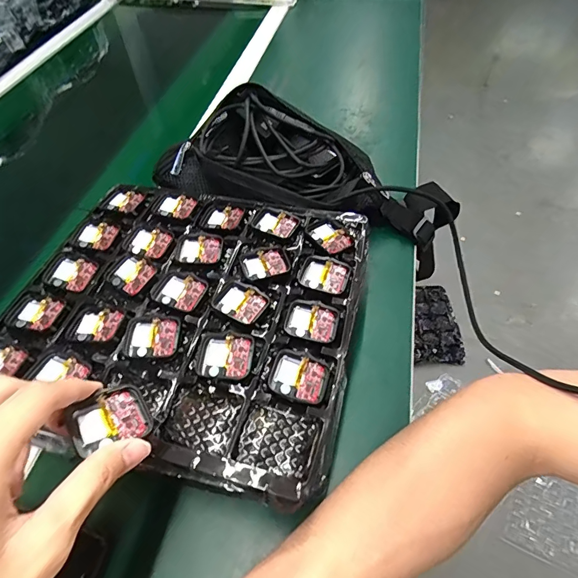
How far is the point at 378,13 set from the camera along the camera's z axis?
41.78 inches

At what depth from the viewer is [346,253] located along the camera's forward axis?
14.93 inches

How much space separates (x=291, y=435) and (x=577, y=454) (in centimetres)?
18.8

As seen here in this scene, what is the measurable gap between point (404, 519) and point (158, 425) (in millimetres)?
174

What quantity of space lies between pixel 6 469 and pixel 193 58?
1.28 meters

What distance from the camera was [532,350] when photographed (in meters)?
1.15

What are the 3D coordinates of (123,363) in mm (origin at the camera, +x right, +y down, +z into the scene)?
(-129, 58, 323)

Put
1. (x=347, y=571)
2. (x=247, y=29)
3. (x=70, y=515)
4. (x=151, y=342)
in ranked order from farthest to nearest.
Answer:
(x=247, y=29) > (x=151, y=342) > (x=347, y=571) > (x=70, y=515)

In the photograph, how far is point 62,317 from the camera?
35.2 centimetres

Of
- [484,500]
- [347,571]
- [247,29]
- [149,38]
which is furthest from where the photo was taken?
[149,38]

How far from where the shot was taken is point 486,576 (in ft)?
2.94

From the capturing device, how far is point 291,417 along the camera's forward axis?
0.30 metres

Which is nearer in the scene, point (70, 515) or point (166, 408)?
point (70, 515)

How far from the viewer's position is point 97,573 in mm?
287

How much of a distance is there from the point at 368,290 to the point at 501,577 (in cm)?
84.8

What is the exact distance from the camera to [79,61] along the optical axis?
105.9 centimetres

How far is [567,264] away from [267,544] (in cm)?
135.6

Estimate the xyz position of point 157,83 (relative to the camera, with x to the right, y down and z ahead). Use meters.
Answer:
(-0.412, -0.644, 1.297)

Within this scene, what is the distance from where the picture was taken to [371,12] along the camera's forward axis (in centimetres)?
106.8

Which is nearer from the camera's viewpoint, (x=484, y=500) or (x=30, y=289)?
(x=484, y=500)

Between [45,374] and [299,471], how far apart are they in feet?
0.66

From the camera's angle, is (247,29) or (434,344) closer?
(247,29)

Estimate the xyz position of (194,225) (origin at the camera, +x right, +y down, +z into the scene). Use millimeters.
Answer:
(-94, -63, 411)
